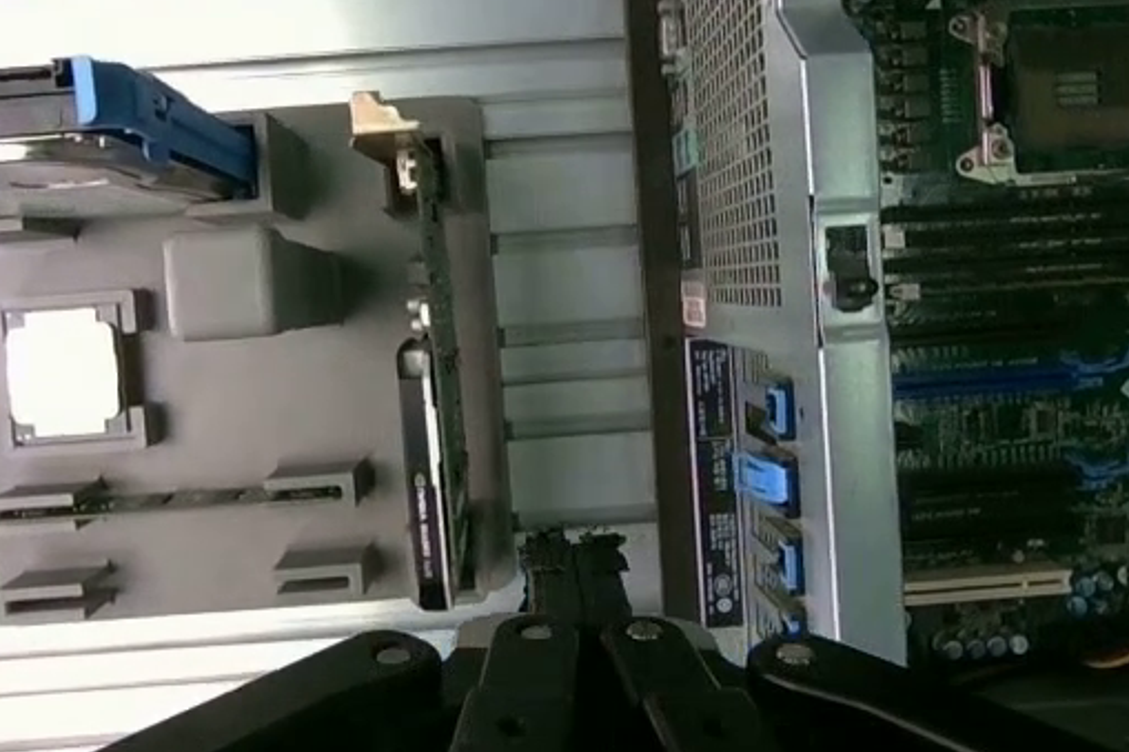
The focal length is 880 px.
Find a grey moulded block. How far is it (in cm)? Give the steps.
Position in the image: (242, 280)
Opposite edges: (249, 226), (257, 336)
Apparent size = √((257 − 249)² + (336 − 226)²) = 110 px
Real size ≈ 2.8 cm
Depth = focal length × real size / apparent size = 880 × 2.8 / 110 = 22.4 cm
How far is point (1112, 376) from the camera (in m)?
0.354
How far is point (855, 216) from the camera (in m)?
0.201
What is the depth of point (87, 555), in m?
0.362
